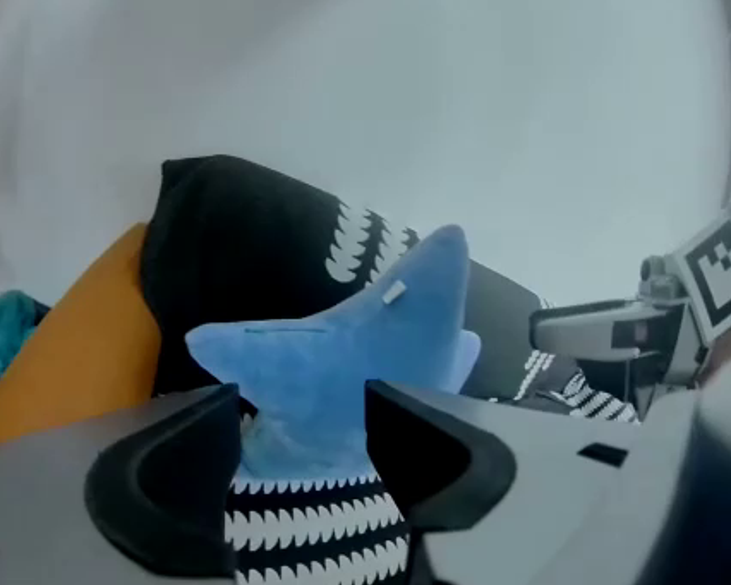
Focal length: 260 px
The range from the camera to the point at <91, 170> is 17.9 cm.
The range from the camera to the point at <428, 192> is 36.3 cm.
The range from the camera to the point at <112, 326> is 15.0 cm.
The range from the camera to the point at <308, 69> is 21.6 cm.
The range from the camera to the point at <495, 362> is 59.1 cm.
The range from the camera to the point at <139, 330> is 17.1 cm.
